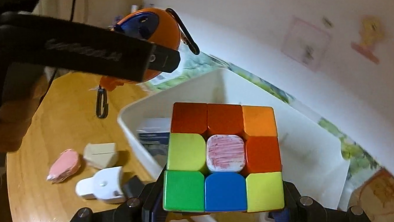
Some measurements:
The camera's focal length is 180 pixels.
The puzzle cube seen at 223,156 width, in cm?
Maybe 1.8 centimeters.
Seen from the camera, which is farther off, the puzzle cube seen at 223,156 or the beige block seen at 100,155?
The beige block, by depth.
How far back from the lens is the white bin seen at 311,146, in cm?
It's 30.9 centimeters away.
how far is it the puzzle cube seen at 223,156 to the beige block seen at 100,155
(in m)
Estimated: 0.258 meters.
